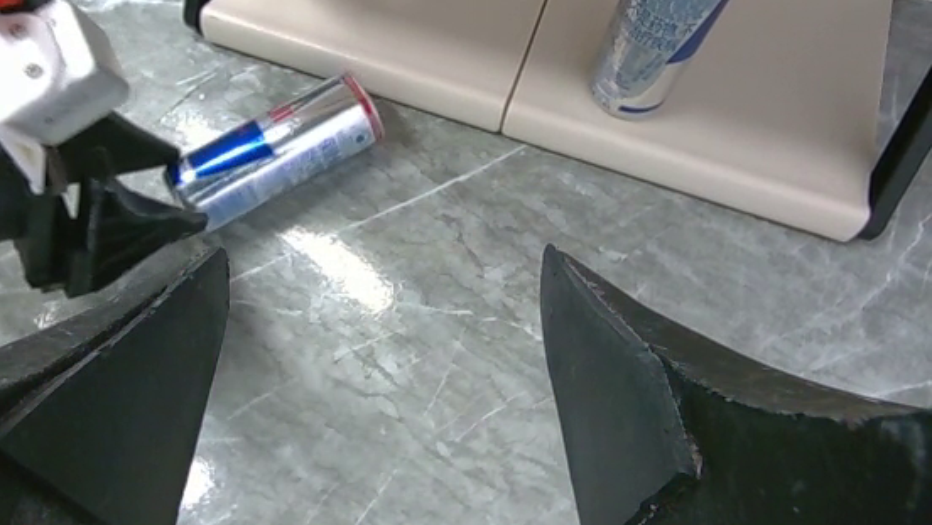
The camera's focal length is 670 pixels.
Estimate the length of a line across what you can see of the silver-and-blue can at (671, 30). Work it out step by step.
True span ≈ 4.9 cm
Edge pixels: (619, 4), (700, 45)
Span in pixels = √((700 − 619)² + (45 − 4)²) = 91 px
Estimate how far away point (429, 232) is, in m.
0.434
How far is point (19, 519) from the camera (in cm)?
7.1
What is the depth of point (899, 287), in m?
0.409
